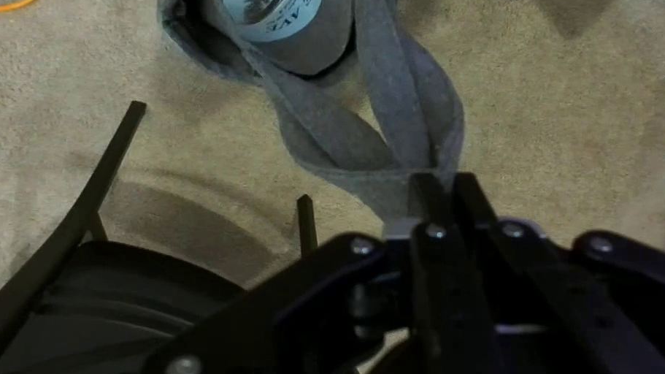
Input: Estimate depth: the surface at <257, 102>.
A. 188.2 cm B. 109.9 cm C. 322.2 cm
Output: B
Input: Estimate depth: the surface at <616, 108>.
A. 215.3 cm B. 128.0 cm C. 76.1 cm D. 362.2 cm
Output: B
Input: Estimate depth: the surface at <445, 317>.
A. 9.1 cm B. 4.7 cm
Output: A
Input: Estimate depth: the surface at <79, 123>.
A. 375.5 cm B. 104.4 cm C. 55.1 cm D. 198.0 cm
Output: B
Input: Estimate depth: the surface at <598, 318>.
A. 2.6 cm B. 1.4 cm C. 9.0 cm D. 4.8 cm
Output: C
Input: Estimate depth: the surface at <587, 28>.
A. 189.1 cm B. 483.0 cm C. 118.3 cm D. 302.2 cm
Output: C
